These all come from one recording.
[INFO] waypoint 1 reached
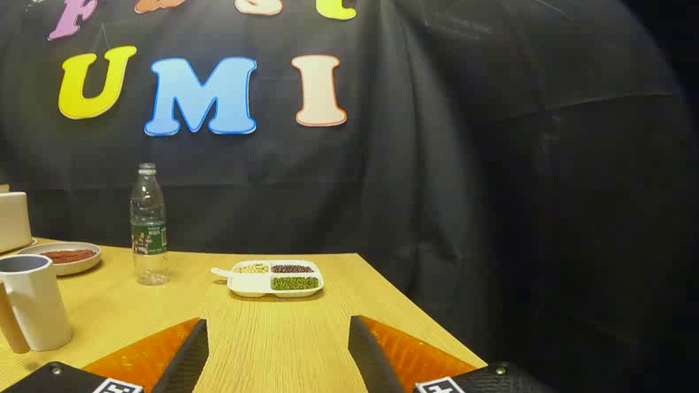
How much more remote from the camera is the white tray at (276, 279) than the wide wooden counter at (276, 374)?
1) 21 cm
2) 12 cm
1

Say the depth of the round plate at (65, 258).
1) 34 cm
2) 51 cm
1

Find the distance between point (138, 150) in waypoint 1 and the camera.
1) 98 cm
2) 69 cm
2

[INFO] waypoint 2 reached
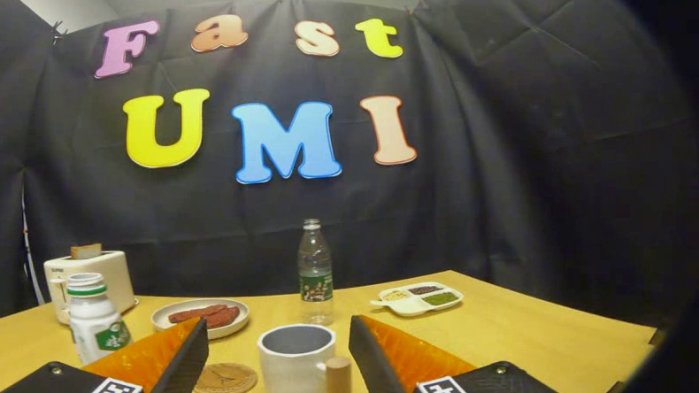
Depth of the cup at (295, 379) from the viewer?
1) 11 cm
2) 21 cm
2

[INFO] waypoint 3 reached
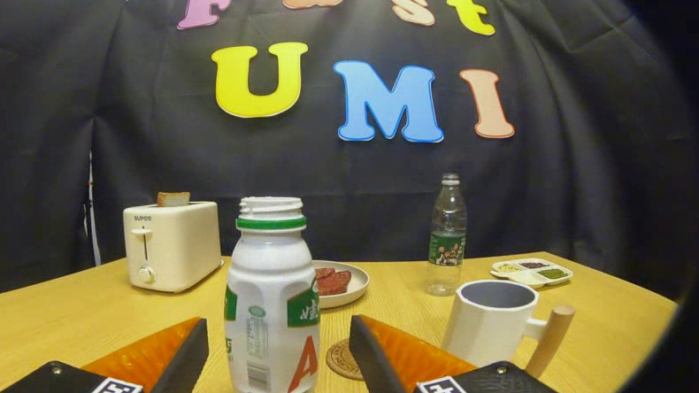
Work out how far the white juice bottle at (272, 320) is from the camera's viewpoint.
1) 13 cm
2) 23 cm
1

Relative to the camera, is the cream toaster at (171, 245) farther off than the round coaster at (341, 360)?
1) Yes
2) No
1

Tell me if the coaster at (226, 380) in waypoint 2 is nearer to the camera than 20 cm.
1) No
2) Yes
1

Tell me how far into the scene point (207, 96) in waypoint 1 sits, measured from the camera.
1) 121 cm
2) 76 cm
2

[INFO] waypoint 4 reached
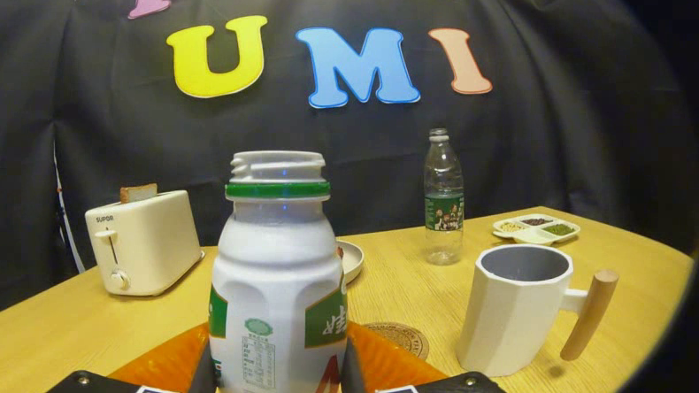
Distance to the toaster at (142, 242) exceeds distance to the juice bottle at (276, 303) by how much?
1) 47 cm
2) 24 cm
2

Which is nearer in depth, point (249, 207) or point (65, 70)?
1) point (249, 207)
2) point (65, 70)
1

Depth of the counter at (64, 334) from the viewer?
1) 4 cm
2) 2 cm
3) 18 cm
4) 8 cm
3

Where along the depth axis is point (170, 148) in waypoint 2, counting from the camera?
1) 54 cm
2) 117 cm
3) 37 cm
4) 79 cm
4

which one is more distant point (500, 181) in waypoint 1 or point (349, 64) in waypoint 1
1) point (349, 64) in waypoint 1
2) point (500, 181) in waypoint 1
1

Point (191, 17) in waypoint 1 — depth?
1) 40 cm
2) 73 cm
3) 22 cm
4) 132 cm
2

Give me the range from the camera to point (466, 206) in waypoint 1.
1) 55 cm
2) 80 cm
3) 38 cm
2

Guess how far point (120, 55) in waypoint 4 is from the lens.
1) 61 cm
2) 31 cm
1

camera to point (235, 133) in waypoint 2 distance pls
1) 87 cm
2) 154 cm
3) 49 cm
1

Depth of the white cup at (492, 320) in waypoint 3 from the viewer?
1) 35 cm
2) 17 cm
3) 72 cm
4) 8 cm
2

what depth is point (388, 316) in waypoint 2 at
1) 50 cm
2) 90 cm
1

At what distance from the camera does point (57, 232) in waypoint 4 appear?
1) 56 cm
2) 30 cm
1

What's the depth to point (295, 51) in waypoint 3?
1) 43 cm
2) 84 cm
2

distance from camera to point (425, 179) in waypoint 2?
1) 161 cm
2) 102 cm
2

